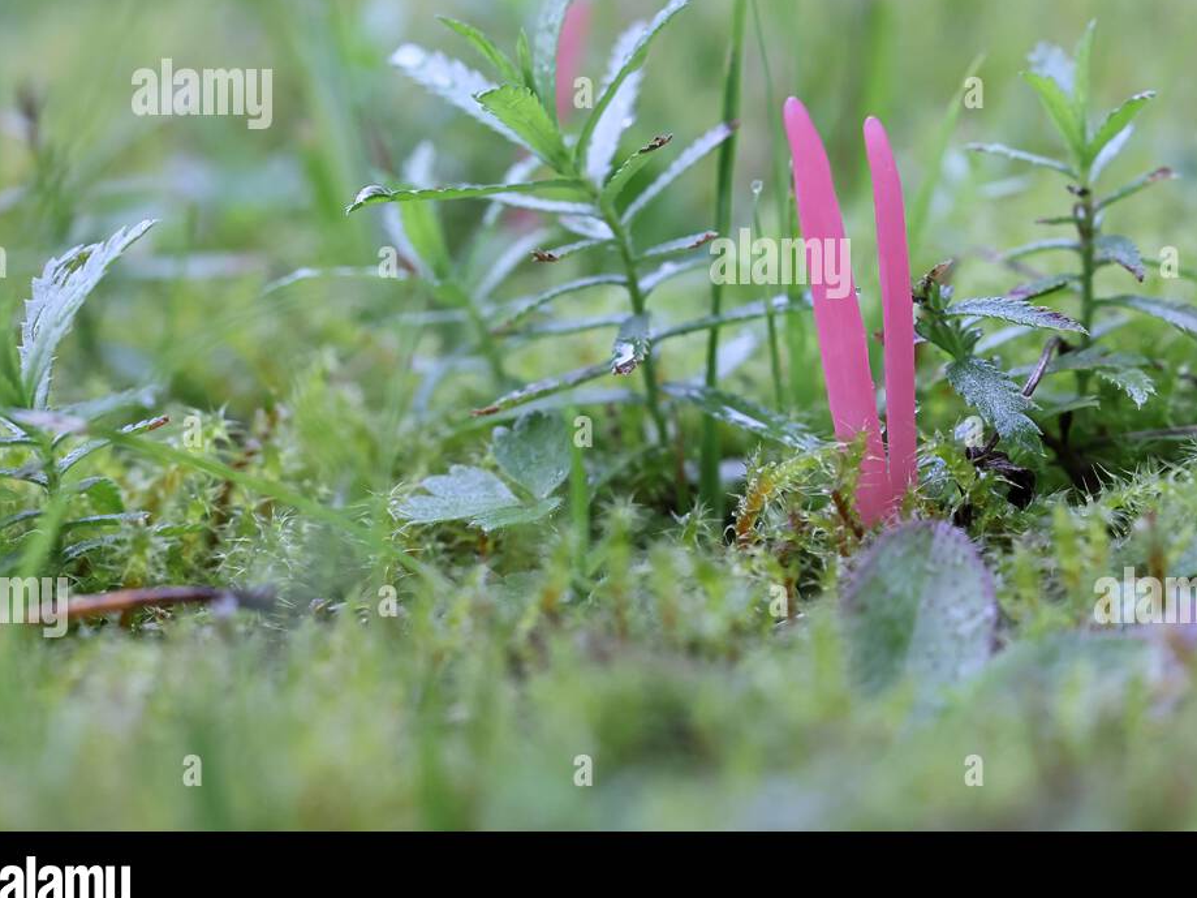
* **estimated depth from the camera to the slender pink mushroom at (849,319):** 21.9 cm
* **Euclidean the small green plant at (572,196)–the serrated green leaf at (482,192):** 1.6 cm
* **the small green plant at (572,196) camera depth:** 23.1 cm
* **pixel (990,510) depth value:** 22.3 cm
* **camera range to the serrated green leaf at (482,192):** 21.7 cm
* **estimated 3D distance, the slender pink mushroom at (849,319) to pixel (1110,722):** 5.6 cm
